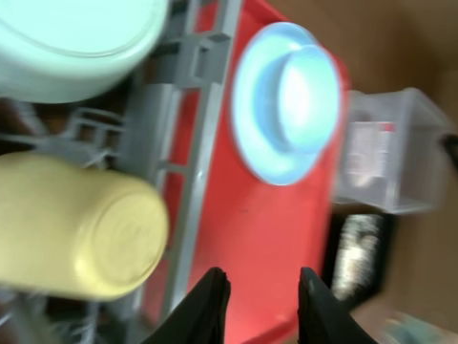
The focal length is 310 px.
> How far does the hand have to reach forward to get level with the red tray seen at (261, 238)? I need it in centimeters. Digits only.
24.5
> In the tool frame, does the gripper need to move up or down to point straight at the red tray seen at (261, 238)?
down
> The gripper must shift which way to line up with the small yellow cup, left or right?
left
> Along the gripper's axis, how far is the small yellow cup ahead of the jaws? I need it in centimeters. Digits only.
3.7
